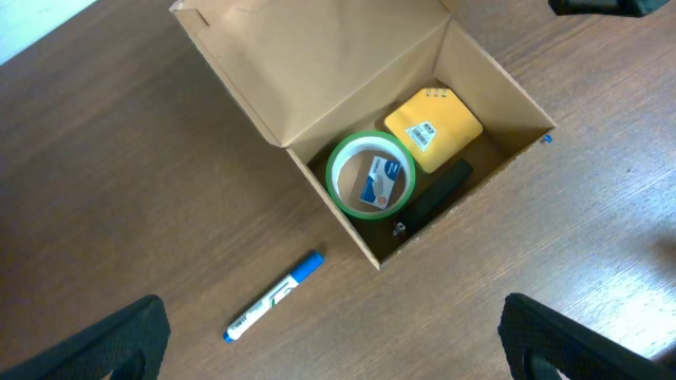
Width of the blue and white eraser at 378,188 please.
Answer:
1.2 inches
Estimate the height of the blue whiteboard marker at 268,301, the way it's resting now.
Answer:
0.6 inches
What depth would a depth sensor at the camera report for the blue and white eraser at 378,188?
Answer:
14.6 inches
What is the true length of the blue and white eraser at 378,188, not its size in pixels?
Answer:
2.0 inches
